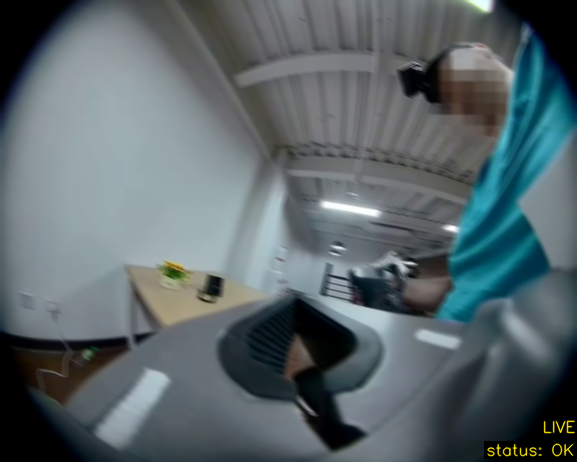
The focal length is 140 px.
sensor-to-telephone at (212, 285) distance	2.6 ft
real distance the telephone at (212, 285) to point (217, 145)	4.0 ft
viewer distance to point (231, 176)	4.6 ft
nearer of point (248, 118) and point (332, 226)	point (248, 118)
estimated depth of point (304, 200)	12.2 ft
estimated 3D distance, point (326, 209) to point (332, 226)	3.6 ft
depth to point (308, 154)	6.7 ft
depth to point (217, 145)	3.6 ft
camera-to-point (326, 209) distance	11.9 ft
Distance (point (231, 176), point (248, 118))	2.2 ft
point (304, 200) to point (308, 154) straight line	5.7 ft
